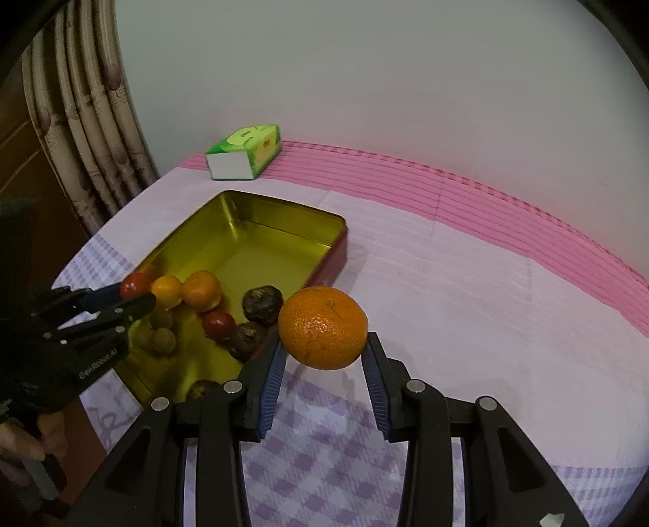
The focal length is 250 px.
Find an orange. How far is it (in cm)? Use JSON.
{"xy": [321, 322], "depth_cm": 10.3}
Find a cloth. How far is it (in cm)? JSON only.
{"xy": [490, 297], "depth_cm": 22.3}
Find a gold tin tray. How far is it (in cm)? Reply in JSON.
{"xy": [253, 240], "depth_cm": 29.2}
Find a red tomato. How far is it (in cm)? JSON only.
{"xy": [136, 284], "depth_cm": 16.4}
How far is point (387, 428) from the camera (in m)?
0.07
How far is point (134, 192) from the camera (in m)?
0.82
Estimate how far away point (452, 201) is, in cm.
32.8
